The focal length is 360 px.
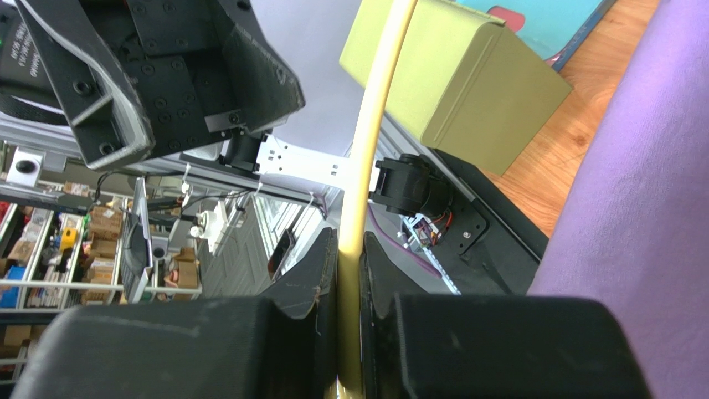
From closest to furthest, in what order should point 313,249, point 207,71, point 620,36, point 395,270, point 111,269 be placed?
point 395,270, point 313,249, point 207,71, point 620,36, point 111,269

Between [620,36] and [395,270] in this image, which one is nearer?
[395,270]

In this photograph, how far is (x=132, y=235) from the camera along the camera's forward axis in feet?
2.15

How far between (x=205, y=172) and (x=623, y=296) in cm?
73.7

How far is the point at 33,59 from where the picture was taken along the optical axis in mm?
214

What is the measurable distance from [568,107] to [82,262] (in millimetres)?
4694

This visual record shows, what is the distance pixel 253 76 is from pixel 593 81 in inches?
18.38

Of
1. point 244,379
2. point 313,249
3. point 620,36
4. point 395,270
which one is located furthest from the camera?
point 620,36

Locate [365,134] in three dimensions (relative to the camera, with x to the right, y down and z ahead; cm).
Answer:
(0.5, -1.9, 10.7)

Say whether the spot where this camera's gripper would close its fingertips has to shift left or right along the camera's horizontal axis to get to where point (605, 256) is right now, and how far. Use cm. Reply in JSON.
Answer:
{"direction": "right", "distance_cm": 9.7}

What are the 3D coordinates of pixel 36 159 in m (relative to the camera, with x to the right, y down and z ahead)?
(-0.538, -0.066, 0.606)

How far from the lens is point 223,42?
0.20 metres

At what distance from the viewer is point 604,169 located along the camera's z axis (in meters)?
0.14

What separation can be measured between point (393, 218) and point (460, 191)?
0.529 ft

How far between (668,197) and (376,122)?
0.11 metres

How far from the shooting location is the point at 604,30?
0.46 m

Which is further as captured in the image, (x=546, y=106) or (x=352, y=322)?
(x=546, y=106)

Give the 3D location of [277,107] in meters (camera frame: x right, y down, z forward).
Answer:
(-0.033, -0.041, 0.163)

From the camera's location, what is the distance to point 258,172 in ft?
1.82

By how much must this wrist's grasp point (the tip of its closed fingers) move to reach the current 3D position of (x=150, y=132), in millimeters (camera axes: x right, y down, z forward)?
(-71, -41, -23)

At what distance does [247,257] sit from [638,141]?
3.50m

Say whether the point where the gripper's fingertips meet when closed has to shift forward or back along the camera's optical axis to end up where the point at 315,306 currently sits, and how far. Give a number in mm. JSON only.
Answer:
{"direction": "back", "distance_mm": 74}

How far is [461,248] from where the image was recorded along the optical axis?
55.4 centimetres

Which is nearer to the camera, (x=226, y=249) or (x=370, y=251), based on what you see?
(x=370, y=251)

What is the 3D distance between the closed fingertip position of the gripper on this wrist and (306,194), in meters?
0.75

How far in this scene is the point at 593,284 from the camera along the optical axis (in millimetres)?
132

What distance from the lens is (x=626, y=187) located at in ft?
0.44
